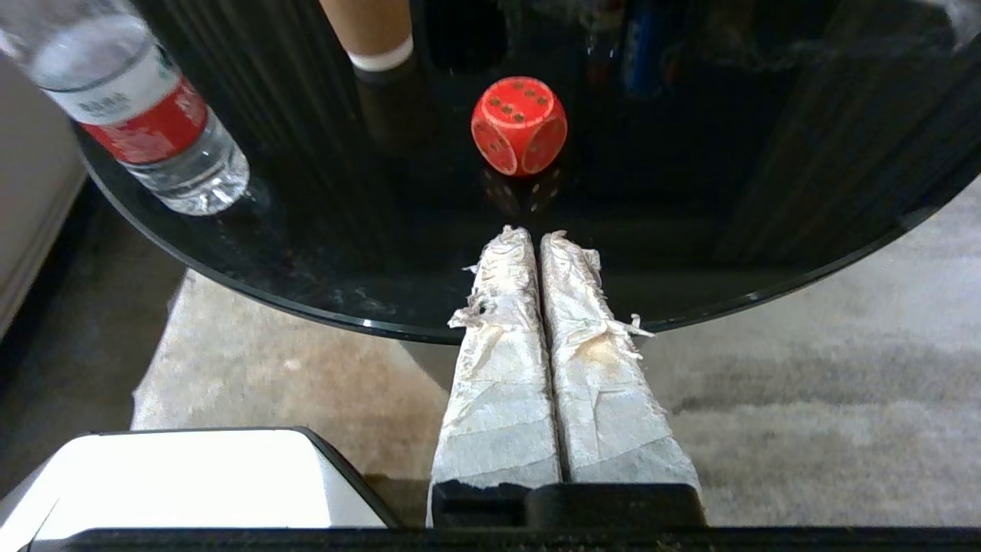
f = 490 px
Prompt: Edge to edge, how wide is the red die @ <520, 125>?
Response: Roughly 6.5 cm.

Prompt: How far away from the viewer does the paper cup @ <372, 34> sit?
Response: Roughly 39.8 cm.

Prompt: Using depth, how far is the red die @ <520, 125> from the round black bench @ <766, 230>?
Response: Roughly 17.6 cm.

